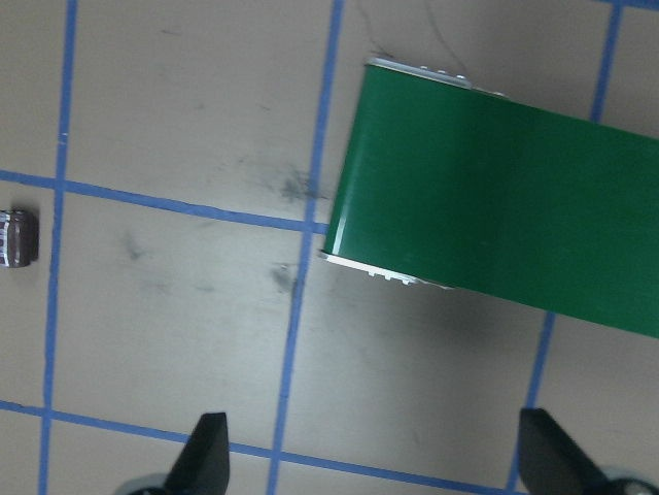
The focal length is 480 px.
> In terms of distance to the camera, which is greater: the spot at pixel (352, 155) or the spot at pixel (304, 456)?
The spot at pixel (304, 456).
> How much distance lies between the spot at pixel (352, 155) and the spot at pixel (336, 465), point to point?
About 12.5 inches.
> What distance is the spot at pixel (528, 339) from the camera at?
About 18.1 inches.
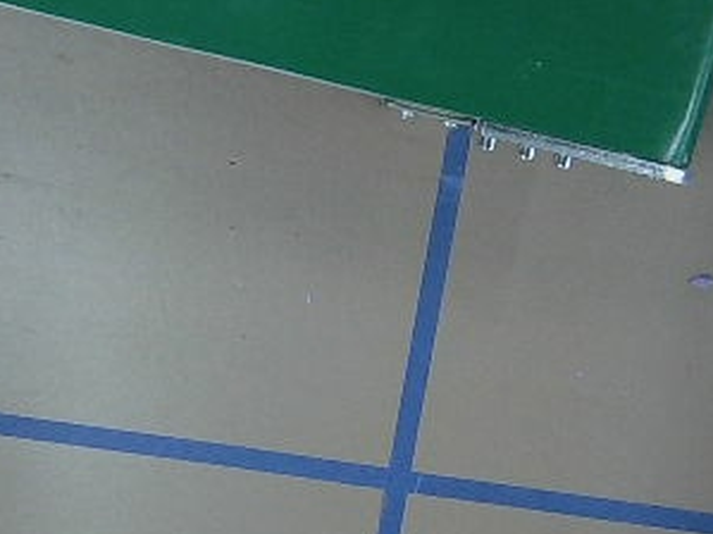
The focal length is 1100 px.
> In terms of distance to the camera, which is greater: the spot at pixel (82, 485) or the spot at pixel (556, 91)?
The spot at pixel (82, 485).
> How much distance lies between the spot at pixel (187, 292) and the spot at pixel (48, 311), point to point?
About 2.4 inches.
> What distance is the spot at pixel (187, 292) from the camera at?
About 18.7 inches.
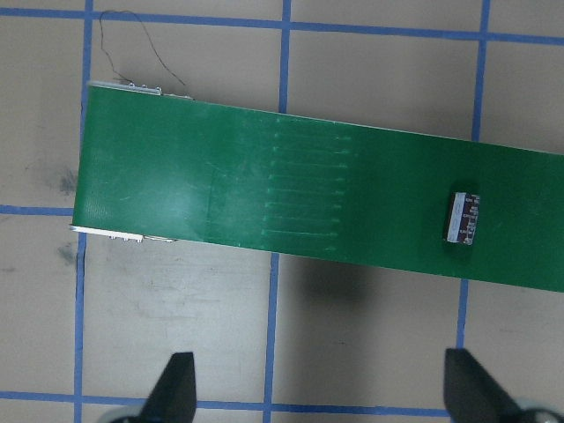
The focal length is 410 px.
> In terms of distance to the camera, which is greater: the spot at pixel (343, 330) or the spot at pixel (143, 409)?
The spot at pixel (343, 330).
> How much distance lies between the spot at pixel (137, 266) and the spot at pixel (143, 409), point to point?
About 16.7 inches.
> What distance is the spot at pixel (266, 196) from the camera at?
About 17.3 inches.
